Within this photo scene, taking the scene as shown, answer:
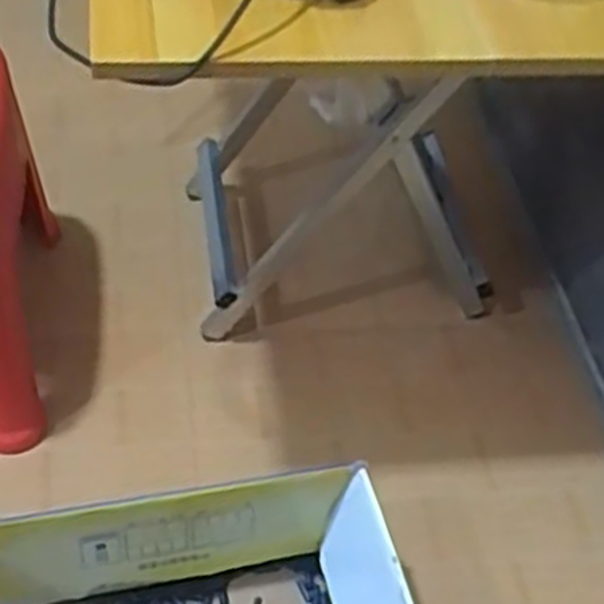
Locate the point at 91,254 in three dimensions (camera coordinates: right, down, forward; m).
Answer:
(-0.281, -0.062, 1.265)

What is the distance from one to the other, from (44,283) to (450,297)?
53.2cm

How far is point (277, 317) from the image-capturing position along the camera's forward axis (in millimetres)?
1242

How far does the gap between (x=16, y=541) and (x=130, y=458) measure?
0.269 m

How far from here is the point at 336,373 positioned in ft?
3.813

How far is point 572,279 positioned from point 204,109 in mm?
611

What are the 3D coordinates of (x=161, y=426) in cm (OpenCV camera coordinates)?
(-16.6, 14.7, 110.7)

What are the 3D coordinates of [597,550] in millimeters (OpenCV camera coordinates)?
(326, 278, 1069)

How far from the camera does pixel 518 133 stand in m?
1.418

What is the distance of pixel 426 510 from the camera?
1068 mm

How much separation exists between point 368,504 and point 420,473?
219 mm

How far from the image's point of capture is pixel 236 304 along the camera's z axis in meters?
1.133

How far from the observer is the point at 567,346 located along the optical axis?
1.268 meters

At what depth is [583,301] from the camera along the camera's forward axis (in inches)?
49.46

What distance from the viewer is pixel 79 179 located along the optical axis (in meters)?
1.358

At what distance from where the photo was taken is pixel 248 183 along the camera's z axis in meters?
1.429

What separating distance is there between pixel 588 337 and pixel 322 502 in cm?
50.6

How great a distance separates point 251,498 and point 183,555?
0.099 meters
